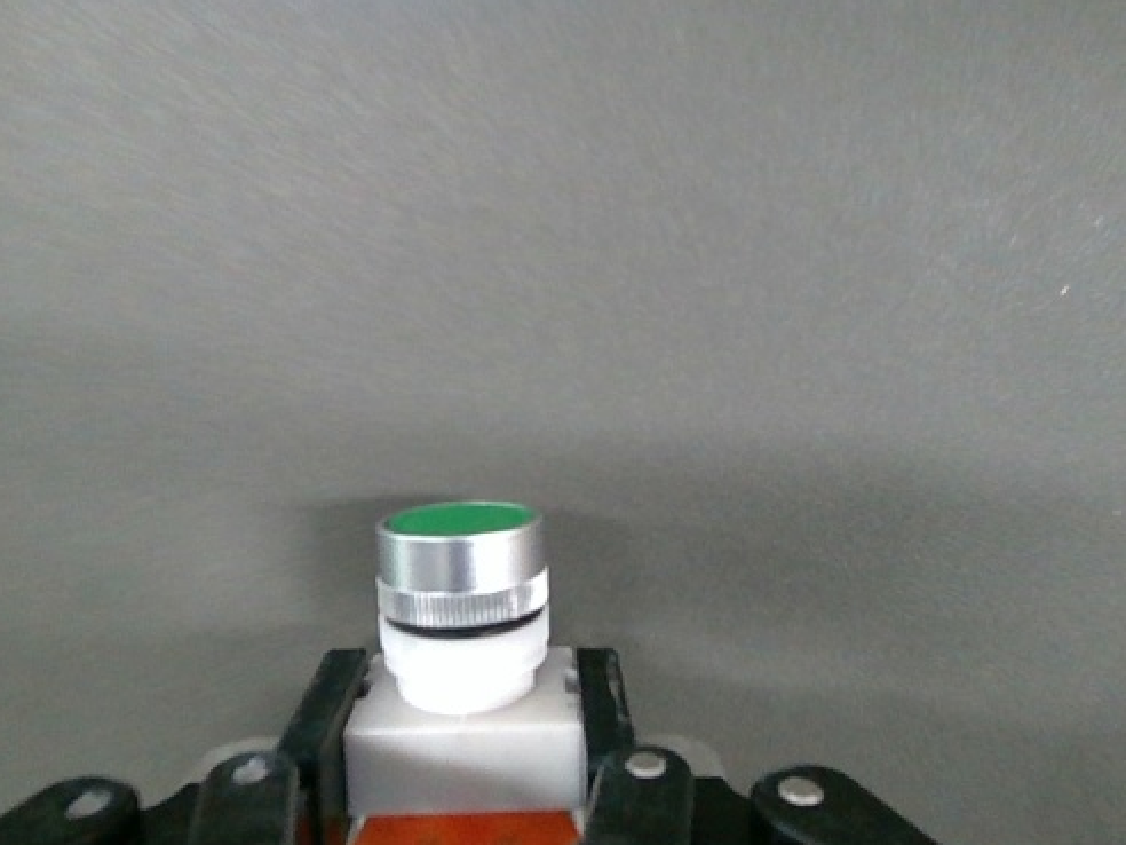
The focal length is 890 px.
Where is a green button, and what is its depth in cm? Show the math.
Position in the image: (454, 518)
Edges: (390, 519), (534, 519)
Size in the image = 534 - 390 = 144 px
Actual size ≈ 2.4 cm
Distance = focal length * actual size / size in the image = 890 * 2.4 / 144 = 14.8 cm
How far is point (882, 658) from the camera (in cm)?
18.0
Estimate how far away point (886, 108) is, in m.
0.165
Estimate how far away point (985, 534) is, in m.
0.177
